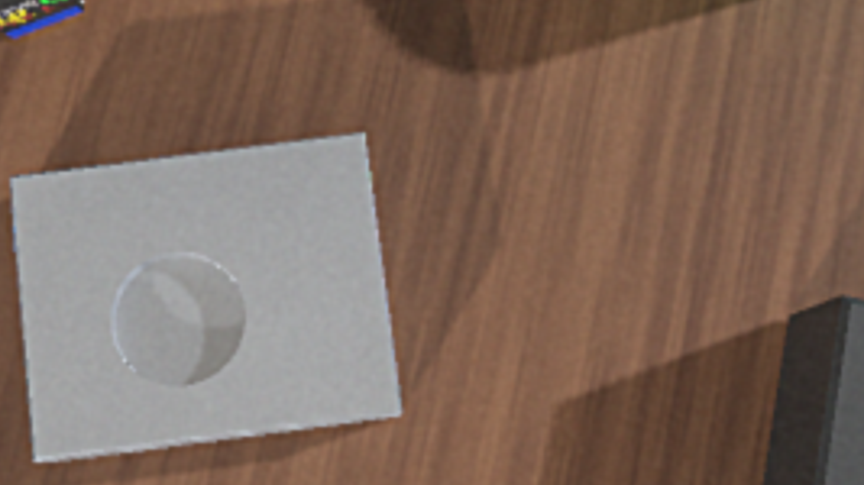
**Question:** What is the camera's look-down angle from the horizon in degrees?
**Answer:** 81

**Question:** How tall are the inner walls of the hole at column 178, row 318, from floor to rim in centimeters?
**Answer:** 0.6

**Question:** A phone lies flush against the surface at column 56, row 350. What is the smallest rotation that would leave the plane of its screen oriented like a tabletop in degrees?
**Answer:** 0

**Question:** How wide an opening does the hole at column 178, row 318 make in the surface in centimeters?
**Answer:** 2.5

